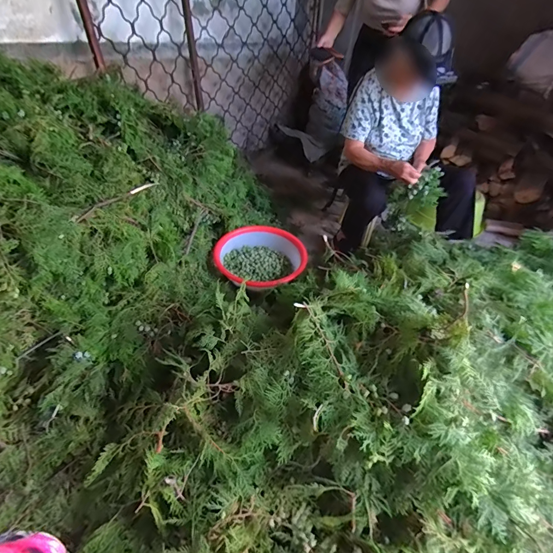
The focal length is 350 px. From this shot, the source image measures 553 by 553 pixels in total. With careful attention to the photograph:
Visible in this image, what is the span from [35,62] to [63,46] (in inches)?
6.45

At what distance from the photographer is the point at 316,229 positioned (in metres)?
1.876

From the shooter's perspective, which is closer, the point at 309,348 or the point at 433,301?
the point at 309,348

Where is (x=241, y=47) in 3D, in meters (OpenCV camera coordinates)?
(-0.197, -1.297, 1.991)

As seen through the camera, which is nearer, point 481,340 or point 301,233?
point 481,340

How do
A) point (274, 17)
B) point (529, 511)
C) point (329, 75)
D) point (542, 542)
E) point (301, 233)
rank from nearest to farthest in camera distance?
1. point (529, 511)
2. point (542, 542)
3. point (301, 233)
4. point (274, 17)
5. point (329, 75)

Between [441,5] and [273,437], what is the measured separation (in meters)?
2.009

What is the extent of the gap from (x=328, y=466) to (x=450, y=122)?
232.8 centimetres

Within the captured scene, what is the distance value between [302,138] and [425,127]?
916mm

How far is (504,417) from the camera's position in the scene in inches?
27.15

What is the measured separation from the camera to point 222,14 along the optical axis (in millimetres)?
1818

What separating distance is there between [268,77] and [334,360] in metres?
2.158

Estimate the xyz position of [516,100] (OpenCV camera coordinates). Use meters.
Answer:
(1.409, -1.031, 2.060)

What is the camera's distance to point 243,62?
204.0cm

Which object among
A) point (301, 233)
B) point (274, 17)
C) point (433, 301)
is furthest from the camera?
point (274, 17)

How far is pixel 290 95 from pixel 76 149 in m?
1.844

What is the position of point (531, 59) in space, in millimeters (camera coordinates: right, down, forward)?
(1436, -1218, 1974)

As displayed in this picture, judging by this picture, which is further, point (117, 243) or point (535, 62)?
point (535, 62)

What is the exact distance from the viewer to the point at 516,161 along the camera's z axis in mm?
2178

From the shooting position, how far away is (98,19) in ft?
4.455

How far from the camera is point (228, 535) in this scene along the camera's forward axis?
63.7 cm

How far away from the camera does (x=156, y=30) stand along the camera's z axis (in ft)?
5.170

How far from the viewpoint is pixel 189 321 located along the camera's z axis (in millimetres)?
1018
